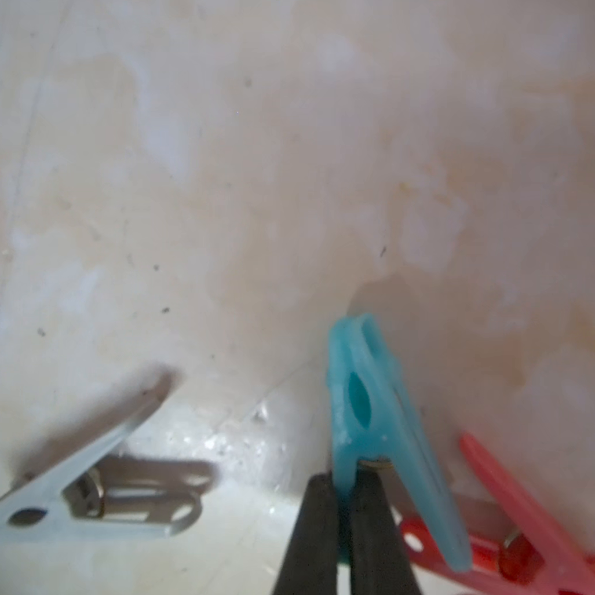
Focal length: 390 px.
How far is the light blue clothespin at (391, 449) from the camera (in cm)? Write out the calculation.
Actual span: about 2.2 cm
Edges: (332, 473), (424, 436)
Apparent span = sqrt((424 - 332)^2 + (473 - 436)^2) = 99 px
Distance from the camera = focal length * actual span / apparent span = 390 * 2.2 / 99 = 8.7 cm
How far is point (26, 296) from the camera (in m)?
0.100
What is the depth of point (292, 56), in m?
0.086
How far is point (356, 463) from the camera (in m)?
0.085
